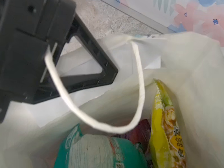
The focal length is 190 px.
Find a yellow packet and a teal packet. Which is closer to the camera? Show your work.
Yellow packet: at (169, 148), depth ≈ 19.5 cm
Teal packet: at (94, 159), depth ≈ 22.5 cm
Compare the depths: 19.5 < 22.5
Closer to the camera: yellow packet
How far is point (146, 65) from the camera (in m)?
0.19
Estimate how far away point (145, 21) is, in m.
0.51
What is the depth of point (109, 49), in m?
0.16
